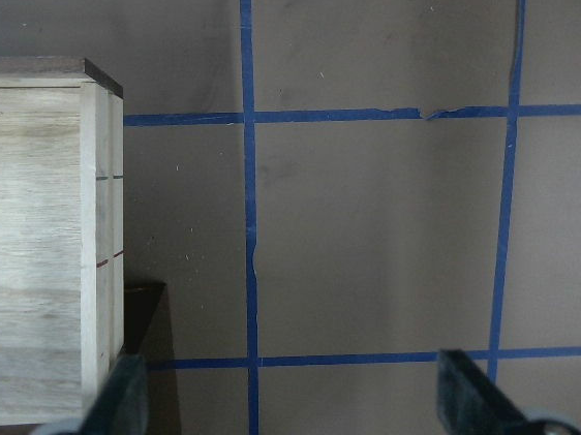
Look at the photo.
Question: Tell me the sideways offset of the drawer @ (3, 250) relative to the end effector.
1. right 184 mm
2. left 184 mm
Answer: 2

